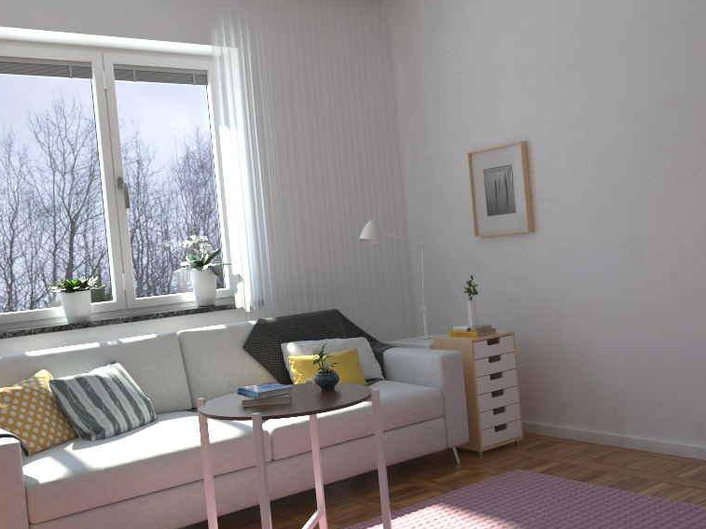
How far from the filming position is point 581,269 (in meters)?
4.57

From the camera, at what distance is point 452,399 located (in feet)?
14.2

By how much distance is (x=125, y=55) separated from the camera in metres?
4.74

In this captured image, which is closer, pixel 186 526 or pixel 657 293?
pixel 186 526

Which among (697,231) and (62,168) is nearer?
(697,231)

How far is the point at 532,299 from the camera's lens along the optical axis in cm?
486

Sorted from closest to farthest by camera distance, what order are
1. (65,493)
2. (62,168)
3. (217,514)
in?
(65,493)
(217,514)
(62,168)

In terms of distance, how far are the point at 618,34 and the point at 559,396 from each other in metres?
2.01

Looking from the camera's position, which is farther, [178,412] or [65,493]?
[178,412]

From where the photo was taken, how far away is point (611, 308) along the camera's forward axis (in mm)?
4435

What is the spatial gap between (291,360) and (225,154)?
4.27 feet

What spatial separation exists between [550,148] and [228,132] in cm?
185

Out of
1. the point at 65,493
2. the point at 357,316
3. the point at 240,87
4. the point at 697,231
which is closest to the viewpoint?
the point at 65,493

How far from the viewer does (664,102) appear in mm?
4097

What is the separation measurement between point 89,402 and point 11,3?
207 centimetres

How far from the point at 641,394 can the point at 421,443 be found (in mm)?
1199

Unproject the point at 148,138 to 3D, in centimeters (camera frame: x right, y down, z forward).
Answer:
(-120, -74, 484)

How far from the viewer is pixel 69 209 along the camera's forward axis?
179 inches

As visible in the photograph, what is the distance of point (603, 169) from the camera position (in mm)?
4404

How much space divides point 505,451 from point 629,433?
664 millimetres

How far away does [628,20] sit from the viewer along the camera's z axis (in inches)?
166

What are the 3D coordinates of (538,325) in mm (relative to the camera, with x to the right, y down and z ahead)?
(1085, 355, 4836)

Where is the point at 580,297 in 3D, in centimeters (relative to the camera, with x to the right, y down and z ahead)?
(126, 18, 458)
